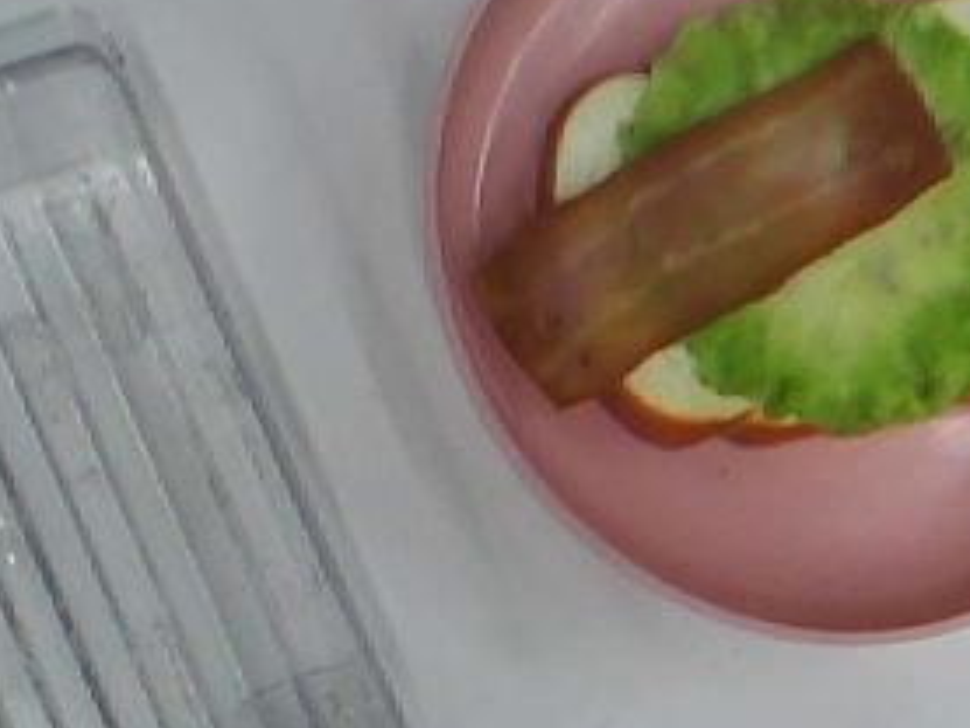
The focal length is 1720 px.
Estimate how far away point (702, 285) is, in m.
0.42
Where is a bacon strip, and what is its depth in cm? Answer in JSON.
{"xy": [702, 225], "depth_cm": 42.4}
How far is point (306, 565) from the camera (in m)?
0.43
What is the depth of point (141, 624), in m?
0.42
